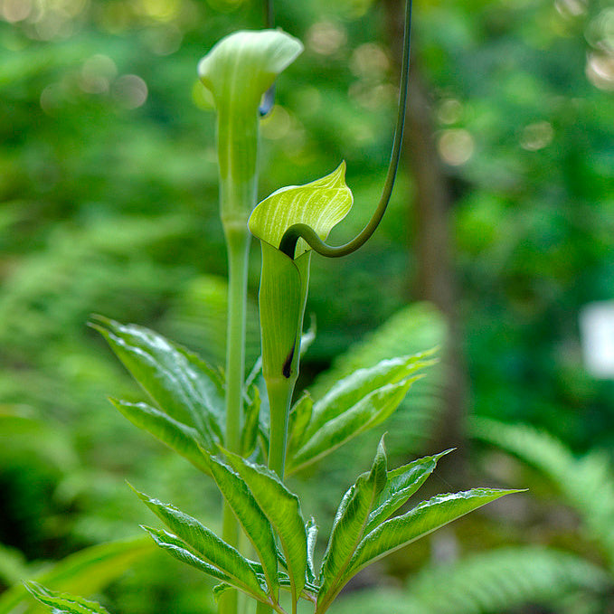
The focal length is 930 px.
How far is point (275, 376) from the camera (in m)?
0.42
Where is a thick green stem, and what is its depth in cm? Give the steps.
Pixel: (278, 420)
Endpoints: (279, 477), (281, 377)
Apparent size = √((281 − 279)² + (477 − 377)²) = 100 px
Physical size ≈ 4.6 cm
Distance = focal length × physical size / apparent size = 930 × 4.6 / 100 = 42.8 cm
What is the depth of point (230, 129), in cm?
47.7
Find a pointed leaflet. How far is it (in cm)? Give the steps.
Pixel: (420, 523)
Endpoints: (350, 562), (516, 490)
Apparent size = √((516 − 350)² + (562 − 490)²) = 181 px
Physical size ≈ 7.6 cm
Distance = focal length × physical size / apparent size = 930 × 7.6 / 181 = 39.0 cm
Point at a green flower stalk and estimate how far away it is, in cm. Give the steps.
Pixel: (289, 288)
Endpoints: (270, 467), (306, 184)
Apparent size = √((306 − 270)² + (467 − 184)²) = 285 px
Physical size ≈ 12.6 cm
Distance = focal length × physical size / apparent size = 930 × 12.6 / 285 = 41.1 cm
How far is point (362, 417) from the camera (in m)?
0.46
